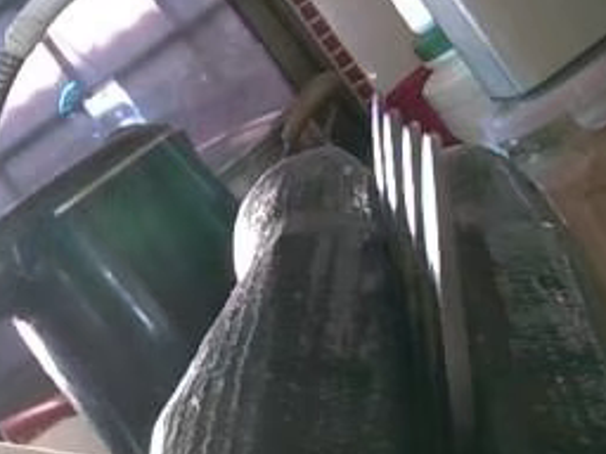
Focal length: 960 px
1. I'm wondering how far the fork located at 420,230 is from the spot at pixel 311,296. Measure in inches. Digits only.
0.5
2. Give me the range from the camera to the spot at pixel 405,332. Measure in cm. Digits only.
6.6
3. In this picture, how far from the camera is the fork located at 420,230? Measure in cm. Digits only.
7.4
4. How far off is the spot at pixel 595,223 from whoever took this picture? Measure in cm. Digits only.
50.9
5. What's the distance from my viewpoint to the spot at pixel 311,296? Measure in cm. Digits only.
6.6
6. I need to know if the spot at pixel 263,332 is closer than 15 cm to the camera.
Yes
